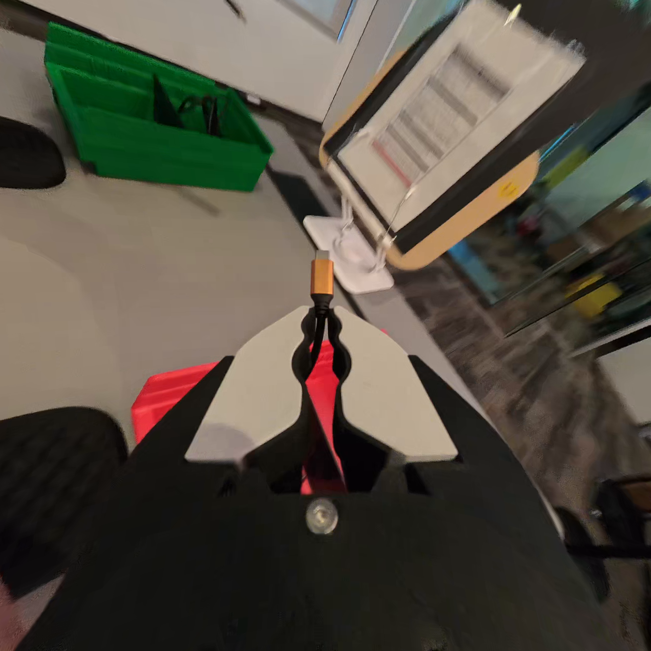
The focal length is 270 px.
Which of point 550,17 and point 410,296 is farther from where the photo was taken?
point 410,296

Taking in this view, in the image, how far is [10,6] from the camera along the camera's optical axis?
5.505ft

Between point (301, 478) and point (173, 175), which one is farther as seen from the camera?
point (173, 175)

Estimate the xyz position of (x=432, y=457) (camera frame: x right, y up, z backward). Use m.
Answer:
(0.025, -0.031, -0.064)

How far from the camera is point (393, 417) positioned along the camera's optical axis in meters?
0.07

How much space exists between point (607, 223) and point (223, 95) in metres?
6.03

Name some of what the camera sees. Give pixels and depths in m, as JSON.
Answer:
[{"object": "sheet", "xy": [447, 116], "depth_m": 0.419}]

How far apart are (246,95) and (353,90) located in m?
1.17

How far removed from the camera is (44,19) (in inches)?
70.06

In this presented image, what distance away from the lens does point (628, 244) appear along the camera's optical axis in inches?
165.97

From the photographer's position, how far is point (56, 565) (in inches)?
7.68

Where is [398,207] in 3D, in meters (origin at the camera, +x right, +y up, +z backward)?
(0.122, 0.196, -0.455)

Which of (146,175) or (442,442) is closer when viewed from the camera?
(442,442)

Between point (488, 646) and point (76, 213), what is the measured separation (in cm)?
52.4

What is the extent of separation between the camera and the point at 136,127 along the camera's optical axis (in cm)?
37.9

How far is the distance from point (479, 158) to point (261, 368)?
467 millimetres

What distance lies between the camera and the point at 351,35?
271.4 centimetres

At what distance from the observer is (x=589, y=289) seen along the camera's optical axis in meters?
2.31
